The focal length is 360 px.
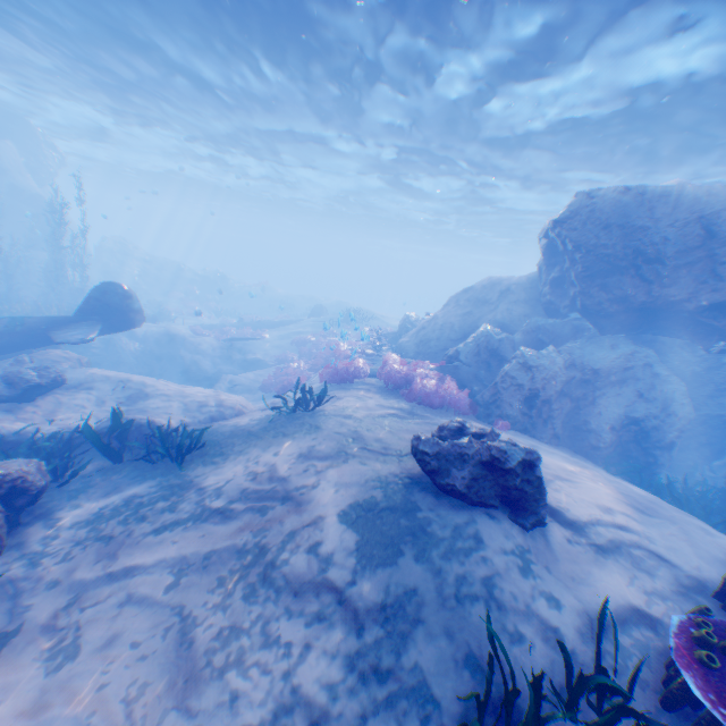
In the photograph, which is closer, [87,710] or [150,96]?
[87,710]

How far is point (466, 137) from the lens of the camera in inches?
696

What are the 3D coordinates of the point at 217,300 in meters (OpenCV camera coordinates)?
(-14.78, -6.38, 36.81)

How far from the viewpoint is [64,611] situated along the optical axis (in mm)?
4457

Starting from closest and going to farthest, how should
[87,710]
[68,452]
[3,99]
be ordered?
[87,710], [68,452], [3,99]

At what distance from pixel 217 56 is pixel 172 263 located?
24.8 m

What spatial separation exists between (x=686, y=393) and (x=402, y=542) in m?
12.1

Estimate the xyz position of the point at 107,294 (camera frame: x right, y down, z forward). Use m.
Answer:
(-8.92, -2.39, 12.66)

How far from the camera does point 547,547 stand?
5012mm

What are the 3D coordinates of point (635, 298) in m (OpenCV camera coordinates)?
(7.36, -1.73, 9.80)

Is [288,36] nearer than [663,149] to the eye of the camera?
Yes

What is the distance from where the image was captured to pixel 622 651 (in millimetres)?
4094

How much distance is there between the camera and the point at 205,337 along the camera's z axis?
22.5m

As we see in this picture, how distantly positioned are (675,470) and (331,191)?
102 feet

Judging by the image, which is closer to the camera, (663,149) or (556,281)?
(556,281)

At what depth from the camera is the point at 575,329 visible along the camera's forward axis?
12.0 m

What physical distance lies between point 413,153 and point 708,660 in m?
22.8

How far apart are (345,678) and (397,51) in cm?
1617

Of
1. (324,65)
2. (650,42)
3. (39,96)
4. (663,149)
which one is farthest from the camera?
(39,96)

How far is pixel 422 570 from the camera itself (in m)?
4.48

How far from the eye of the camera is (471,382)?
11602 millimetres

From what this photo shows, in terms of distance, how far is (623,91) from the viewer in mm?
12250

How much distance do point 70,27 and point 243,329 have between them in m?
15.9
